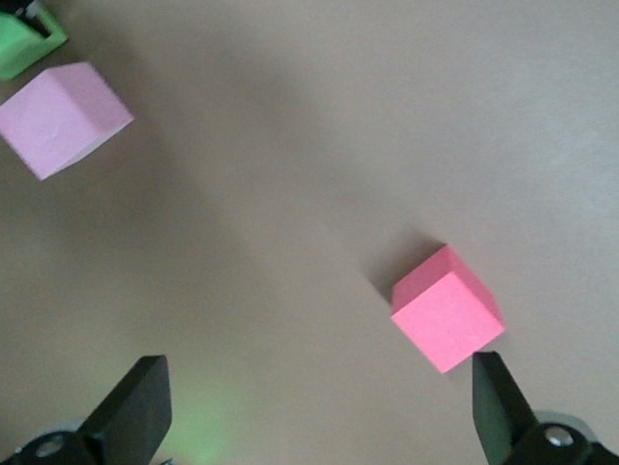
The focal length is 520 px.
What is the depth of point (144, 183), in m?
0.448
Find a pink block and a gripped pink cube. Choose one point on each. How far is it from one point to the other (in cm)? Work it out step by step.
Pink block: pixel (67, 109), depth ≈ 37.8 cm
Gripped pink cube: pixel (446, 312), depth ≈ 37.7 cm
Offset in the image plane ≈ 31.7 cm
Depth offset = 37.8 − 37.7 = 0.1 cm
Total distance = √(offset in the image plane² + depth offset²) = √(31.7² + 0.1²) = 31.7 cm
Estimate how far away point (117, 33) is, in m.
0.427
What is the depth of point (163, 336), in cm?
47.4
